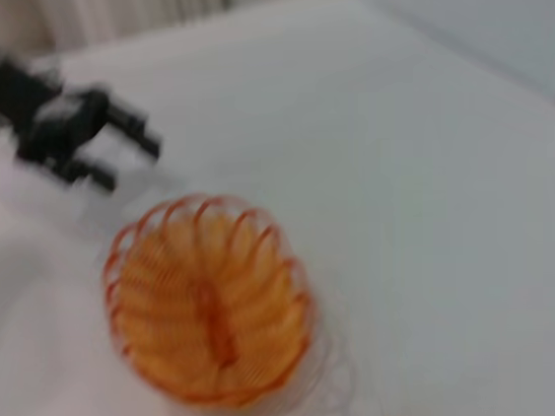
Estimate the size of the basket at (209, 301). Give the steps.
True span ≈ 14.0 cm
Opposite edges: (110, 327), (305, 278)
Apparent span = √((305 − 110)² + (327 − 278)²) = 201 px
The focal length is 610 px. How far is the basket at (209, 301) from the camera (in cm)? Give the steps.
Distance from the camera = focal length × true span / apparent span = 610 × 14.0 / 201 = 42.5 cm
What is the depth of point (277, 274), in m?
0.424
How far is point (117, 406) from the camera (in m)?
0.379
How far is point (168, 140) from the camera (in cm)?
61.0
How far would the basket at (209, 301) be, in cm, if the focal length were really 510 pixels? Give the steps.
Distance from the camera = focal length × true span / apparent span = 510 × 14.0 / 201 = 35.5 cm
